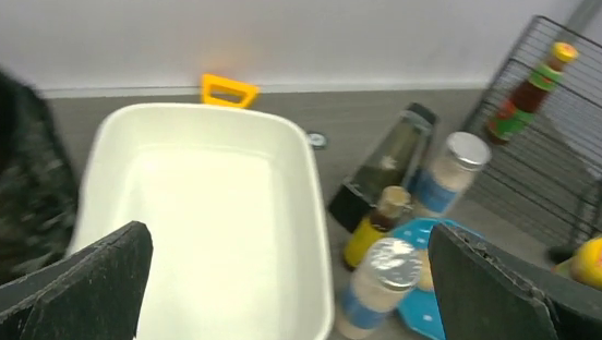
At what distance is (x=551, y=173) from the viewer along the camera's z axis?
0.848 m

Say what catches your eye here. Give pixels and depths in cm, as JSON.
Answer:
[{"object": "jar", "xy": [375, 292], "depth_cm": 48.0}]

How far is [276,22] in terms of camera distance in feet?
2.505

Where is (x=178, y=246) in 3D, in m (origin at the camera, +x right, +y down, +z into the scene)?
(-0.156, 0.098, 0.598)

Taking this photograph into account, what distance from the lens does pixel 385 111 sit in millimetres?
863

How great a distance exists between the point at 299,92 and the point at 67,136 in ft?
1.273

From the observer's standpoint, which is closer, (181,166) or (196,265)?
(196,265)

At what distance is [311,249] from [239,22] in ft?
1.269

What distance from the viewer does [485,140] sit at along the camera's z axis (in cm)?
86.6

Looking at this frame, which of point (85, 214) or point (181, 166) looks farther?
point (181, 166)

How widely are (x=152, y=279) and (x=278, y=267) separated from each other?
15.7 centimetres

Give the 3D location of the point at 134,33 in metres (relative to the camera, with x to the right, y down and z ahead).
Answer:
(-0.250, -0.206, 0.713)

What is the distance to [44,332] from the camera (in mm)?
84

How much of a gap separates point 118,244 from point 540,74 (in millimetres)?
720

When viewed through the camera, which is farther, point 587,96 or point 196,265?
point 587,96

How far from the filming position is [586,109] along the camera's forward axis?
3.075 feet

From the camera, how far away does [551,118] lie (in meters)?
1.008

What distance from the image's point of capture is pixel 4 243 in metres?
0.331
